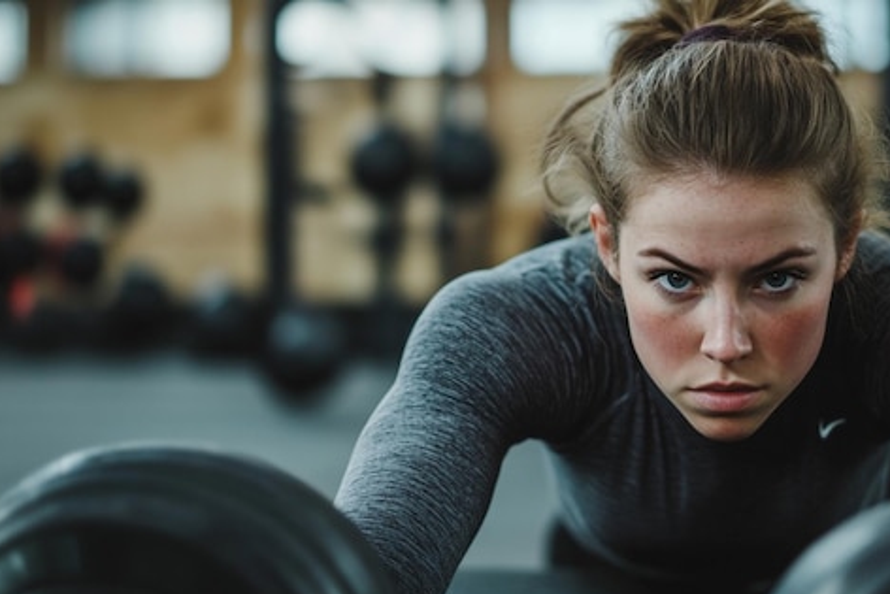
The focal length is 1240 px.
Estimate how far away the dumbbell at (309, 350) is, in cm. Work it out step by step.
Edges: (303, 306), (303, 407)
Actual size ≈ 27.4 cm
Apparent size = 407 - 306 = 101 px
Depth = focal length * actual size / apparent size = 1240 * 27.4 / 101 = 336.4 cm
